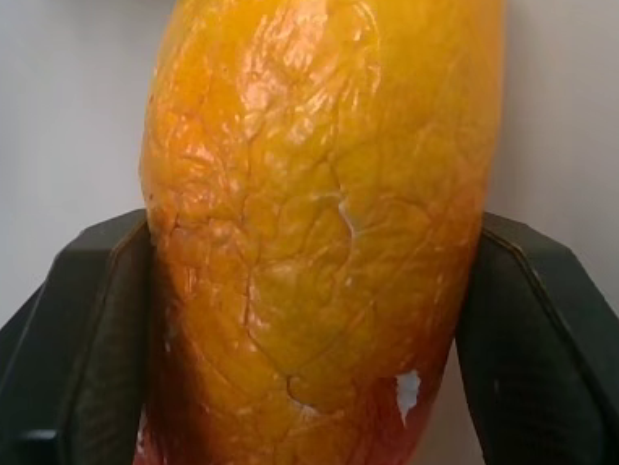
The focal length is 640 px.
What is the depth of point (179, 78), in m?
0.078
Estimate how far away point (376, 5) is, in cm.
6.9
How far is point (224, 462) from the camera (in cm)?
7.6
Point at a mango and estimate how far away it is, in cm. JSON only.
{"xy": [342, 25], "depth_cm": 6.8}
